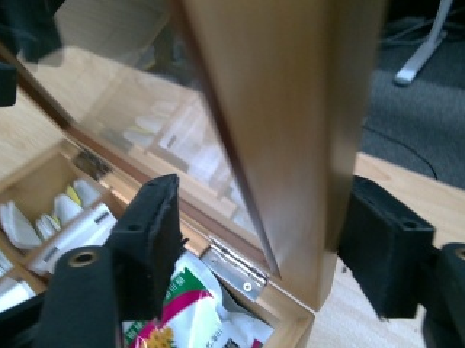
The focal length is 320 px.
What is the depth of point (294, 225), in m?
0.077
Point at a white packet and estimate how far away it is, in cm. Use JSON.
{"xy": [198, 324], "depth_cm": 16.6}
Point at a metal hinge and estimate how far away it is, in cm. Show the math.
Pixel: (225, 264)
Edges: (207, 250), (261, 289)
Apparent span = √((261 - 207)² + (289 - 250)²) = 67 px
True span ≈ 3.6 cm
Distance from the camera = focal length · true span / apparent span = 320 · 3.6 / 67 = 17.2 cm
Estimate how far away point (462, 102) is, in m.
1.302
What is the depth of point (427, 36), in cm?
154.0
